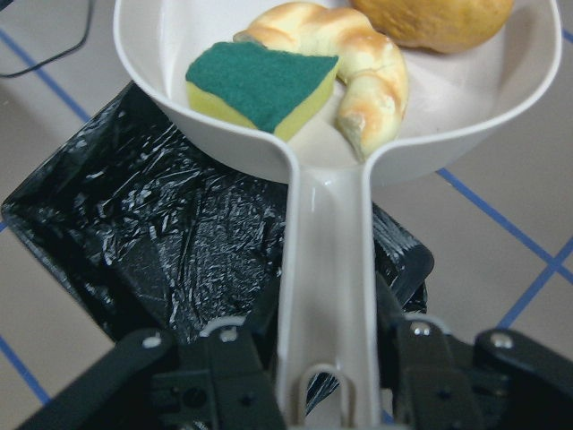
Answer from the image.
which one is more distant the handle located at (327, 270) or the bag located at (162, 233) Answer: bag
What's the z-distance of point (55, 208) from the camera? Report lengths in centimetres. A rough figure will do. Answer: 37
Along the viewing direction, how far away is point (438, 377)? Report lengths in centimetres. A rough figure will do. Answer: 9
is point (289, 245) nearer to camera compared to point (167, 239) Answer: yes
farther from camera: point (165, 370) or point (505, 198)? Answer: point (505, 198)
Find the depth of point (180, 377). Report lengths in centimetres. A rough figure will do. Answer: 10
